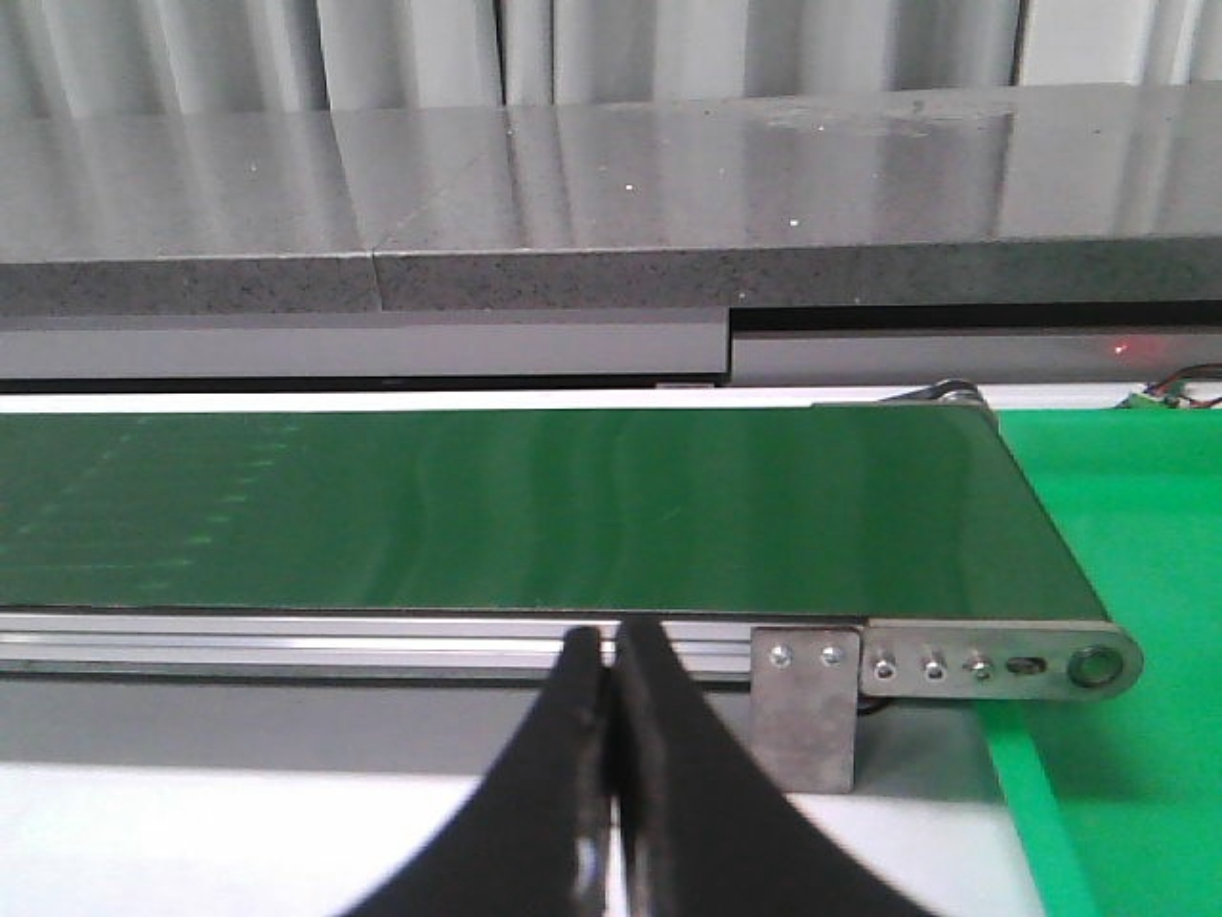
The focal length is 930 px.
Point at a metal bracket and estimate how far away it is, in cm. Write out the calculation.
Position in the image: (804, 667)
Endpoints: (751, 709), (856, 709)
Apparent size = 856 - 751 = 105 px
Real size ≈ 3.4 cm
Distance from the camera = focal length · real size / apparent size = 930 · 3.4 / 105 = 30.1 cm
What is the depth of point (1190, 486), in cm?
47.3
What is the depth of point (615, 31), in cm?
104.4
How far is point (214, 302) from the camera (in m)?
0.611
